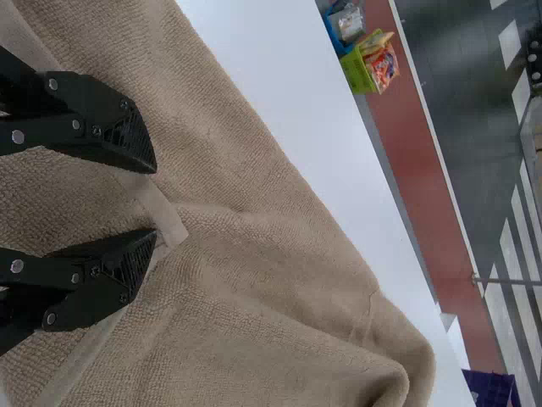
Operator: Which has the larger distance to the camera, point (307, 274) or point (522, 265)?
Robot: point (522, 265)
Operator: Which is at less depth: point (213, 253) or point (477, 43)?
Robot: point (213, 253)
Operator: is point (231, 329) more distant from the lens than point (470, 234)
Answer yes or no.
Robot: no
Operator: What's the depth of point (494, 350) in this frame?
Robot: 3.28 meters
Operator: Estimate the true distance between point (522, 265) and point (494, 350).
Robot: 1.71 meters
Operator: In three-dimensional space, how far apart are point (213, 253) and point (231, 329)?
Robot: 0.05 meters
